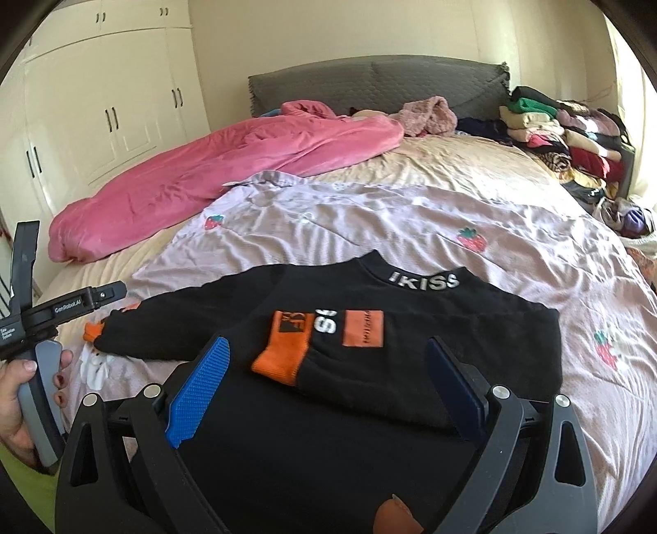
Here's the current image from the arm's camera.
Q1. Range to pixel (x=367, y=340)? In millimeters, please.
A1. 255 mm.

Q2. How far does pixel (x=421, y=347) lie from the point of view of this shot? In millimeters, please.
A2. 236 mm.

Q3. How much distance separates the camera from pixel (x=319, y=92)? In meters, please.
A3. 1.630 m.

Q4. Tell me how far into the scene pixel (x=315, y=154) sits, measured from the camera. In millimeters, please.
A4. 796 mm.

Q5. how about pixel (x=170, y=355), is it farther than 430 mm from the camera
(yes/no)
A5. No.

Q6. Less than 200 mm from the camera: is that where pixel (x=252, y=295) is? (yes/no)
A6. No.

